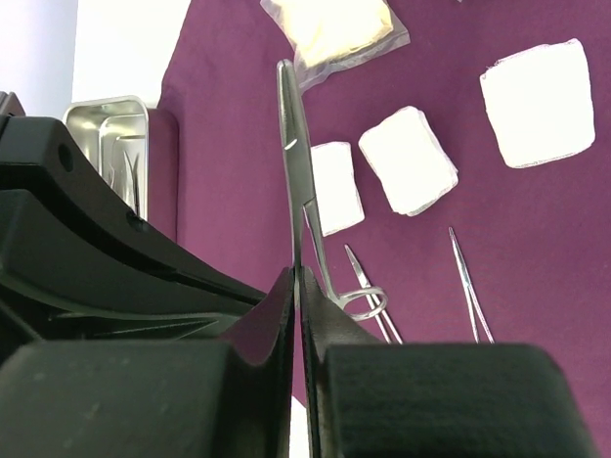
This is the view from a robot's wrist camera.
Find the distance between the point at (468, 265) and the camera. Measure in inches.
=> 10.8 in
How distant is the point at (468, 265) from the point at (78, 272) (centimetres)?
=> 25.1 cm
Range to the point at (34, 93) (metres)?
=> 0.504 m
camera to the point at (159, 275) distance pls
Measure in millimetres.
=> 128 mm
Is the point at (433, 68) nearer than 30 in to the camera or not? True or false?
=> true
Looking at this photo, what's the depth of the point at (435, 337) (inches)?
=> 11.3 in
